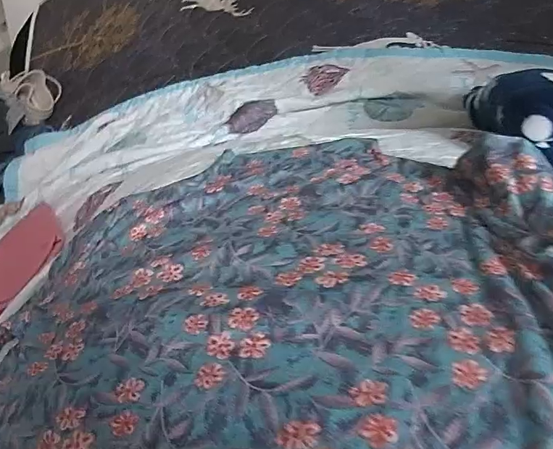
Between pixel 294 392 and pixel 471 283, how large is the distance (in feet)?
0.430

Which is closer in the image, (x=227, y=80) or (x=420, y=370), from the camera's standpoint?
(x=420, y=370)

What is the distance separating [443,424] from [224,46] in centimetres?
108.9

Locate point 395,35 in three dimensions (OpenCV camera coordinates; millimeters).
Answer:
(242, -449, 950)

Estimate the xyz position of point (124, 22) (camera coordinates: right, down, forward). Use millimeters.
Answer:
(-473, -630, 1216)

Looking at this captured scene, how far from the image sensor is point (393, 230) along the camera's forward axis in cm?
33.1

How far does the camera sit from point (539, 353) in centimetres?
19.4

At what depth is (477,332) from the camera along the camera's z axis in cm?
22.1

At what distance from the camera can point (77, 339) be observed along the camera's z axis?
0.283 metres

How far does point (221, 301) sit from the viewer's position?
0.284 meters

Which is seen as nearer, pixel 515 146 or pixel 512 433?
pixel 512 433

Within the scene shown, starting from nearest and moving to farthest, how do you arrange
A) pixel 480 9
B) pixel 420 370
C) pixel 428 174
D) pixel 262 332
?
pixel 420 370 < pixel 262 332 < pixel 428 174 < pixel 480 9

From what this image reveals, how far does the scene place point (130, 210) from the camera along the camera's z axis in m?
0.453

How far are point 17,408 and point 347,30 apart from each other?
995mm

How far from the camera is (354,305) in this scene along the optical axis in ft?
0.844

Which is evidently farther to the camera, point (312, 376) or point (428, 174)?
point (428, 174)

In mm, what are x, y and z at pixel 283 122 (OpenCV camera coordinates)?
(8, -193, 831)

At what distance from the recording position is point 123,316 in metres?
0.291

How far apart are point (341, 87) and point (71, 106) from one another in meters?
0.789

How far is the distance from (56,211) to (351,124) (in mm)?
538

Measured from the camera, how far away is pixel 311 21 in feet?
3.412

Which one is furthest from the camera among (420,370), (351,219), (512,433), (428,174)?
(428,174)

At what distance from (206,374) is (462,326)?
0.142m
